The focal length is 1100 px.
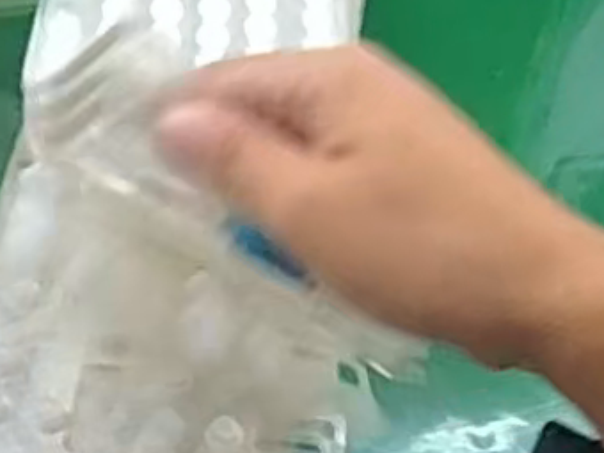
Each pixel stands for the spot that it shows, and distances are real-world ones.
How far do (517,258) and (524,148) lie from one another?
0.91 meters

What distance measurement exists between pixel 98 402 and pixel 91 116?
10.5 centimetres

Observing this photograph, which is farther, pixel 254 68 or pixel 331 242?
pixel 254 68

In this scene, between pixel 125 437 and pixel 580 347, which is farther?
pixel 125 437

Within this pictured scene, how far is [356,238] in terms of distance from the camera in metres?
0.25

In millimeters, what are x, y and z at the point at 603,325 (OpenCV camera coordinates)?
(64, 21, 233)

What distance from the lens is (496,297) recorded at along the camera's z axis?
24.1 centimetres

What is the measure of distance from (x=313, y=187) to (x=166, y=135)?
5.6cm

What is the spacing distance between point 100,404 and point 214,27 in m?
0.17

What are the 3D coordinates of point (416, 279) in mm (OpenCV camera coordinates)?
(26, 12, 246)

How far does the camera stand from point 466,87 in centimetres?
107.4

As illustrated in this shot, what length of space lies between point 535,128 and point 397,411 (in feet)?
2.48

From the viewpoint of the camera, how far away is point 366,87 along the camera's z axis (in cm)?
26.3

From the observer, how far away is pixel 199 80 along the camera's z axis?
285 mm

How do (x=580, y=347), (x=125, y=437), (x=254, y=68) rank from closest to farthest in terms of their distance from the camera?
(x=580, y=347) → (x=254, y=68) → (x=125, y=437)

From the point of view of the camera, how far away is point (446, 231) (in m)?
0.24

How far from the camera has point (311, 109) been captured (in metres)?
0.27

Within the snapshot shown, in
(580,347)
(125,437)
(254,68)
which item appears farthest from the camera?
(125,437)

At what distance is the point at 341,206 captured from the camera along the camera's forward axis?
25.0 cm

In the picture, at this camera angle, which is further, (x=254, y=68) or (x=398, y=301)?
(x=254, y=68)

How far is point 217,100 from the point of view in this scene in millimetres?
283

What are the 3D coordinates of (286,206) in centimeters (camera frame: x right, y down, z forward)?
(-0.3, -0.4, 25.5)
